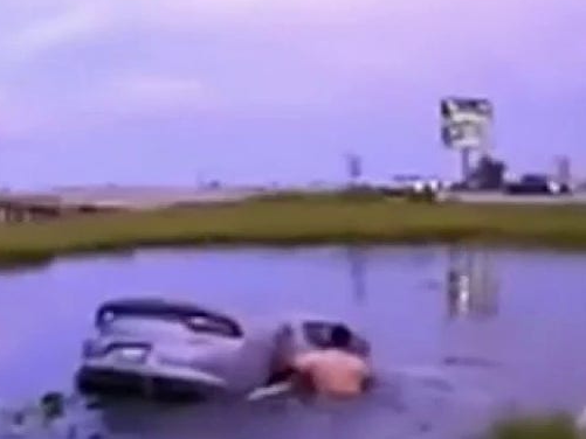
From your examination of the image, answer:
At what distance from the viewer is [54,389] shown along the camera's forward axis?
1512 cm

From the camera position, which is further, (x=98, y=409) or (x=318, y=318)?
(x=318, y=318)

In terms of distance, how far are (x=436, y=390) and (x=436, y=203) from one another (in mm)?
12357

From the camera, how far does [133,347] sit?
14993 mm

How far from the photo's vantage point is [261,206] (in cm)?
2966

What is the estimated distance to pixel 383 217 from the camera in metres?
27.5

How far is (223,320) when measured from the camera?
1485 cm

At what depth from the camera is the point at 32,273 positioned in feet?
85.3

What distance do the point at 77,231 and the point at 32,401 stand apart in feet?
47.5

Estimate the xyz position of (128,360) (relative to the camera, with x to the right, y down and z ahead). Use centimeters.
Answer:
(-128, 110, 1472)

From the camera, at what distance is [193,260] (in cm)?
2595

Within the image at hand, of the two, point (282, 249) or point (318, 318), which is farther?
point (282, 249)

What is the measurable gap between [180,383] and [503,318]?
566 cm

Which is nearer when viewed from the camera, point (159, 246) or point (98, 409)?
point (98, 409)

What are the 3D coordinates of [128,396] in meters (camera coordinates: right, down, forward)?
(-1.27, 1.37, 14.56)

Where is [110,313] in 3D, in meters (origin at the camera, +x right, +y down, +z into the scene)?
(-1.52, 0.78, 15.70)

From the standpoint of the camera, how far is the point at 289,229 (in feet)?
92.0

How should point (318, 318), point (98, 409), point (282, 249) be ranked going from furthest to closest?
point (282, 249)
point (318, 318)
point (98, 409)

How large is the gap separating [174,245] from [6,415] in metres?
14.2

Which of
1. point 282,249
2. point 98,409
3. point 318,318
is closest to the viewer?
point 98,409

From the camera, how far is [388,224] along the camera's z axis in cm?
2721

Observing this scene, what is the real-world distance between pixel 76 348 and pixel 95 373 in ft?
8.40

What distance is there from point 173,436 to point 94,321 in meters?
4.83
